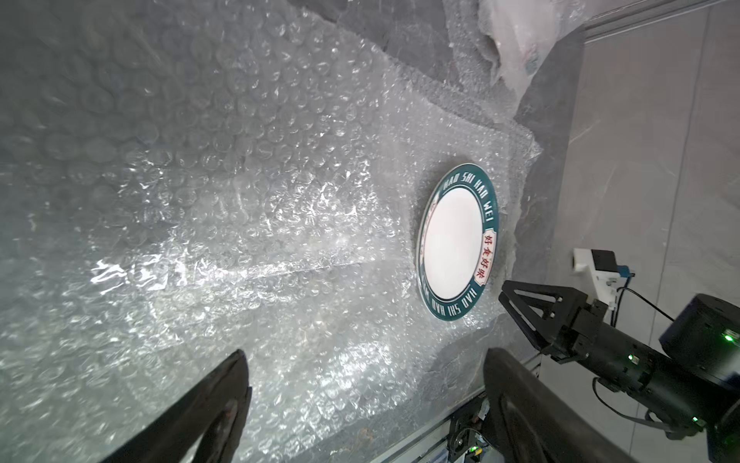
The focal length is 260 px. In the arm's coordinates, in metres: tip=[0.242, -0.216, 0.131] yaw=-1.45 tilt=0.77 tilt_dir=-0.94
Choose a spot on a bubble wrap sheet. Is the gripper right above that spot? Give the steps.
Bubble wrap sheet: at (227, 155)
Going straight down, the gripper lands at: (264, 288)
Error right in the picture ≈ -0.019 m
Error up in the picture ≈ 0.083 m
Picture right, in the arm's axes = (cos(yaw), sin(yaw)) = (cos(-1.45), sin(-1.45)) = (0.121, -0.993)
Picture up, in the arm's axes = (-sin(yaw), cos(yaw)) = (0.993, 0.121)
Move = error right · picture right + error up · picture up = -0.019 · (0.121, -0.993) + 0.083 · (0.993, 0.121) = (0.080, 0.029) m
Goal = tip + move = (0.242, -0.216) + (0.080, 0.029) = (0.322, -0.187) m
Distance to move = √(0.080² + 0.029²) = 0.085 m
Lined up (within 0.02 m)? 0.085 ≥ 0.02, so no
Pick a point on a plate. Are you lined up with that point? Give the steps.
Plate: at (456, 243)
Going straight down, the gripper lands at: (264, 288)
Error right in the picture ≈ 0.235 m
Error up in the picture ≈ 0.001 m
Picture right, in the arm's axes = (cos(yaw), sin(yaw)) = (cos(-1.45), sin(-1.45)) = (0.121, -0.993)
Picture up, in the arm's axes = (-sin(yaw), cos(yaw)) = (0.993, 0.121)
Move = error right · picture right + error up · picture up = 0.235 · (0.121, -0.993) + 0.001 · (0.993, 0.121) = (0.029, -0.233) m
Goal = tip + move = (0.242, -0.216) + (0.029, -0.233) = (0.271, -0.449) m
Distance to move = √(0.029² + (-0.233)²) = 0.235 m
Lined up (within 0.02 m)? 0.235 ≥ 0.02, so no
